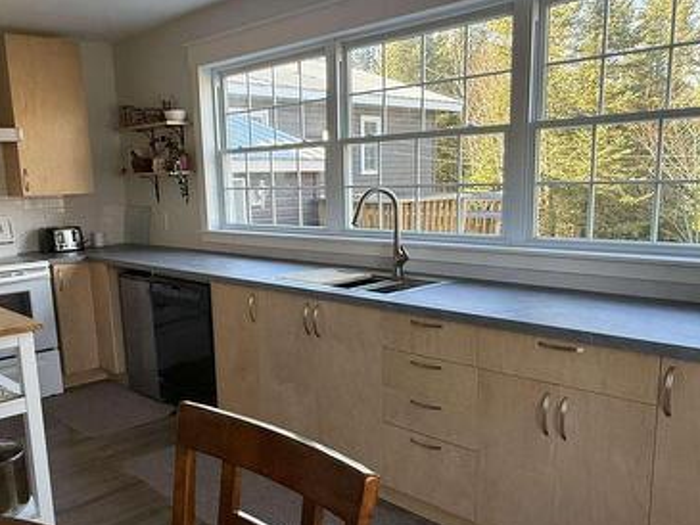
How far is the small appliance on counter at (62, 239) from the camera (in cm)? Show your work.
Endpoints: (39, 241), (84, 238)
Actual size ≈ 31.9 cm
Apparent size = √((84 − 39)² + (241 − 238)²) = 45 px
Focal length ≈ 670 px
Distance = focal length × actual size ÷ apparent size = 670 × 31.9 ÷ 45 = 475.0 cm
